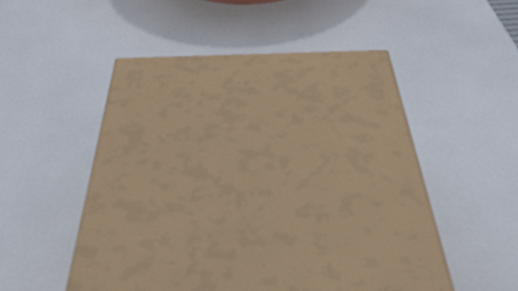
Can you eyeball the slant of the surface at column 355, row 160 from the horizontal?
0 deg
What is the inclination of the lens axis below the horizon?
38 deg
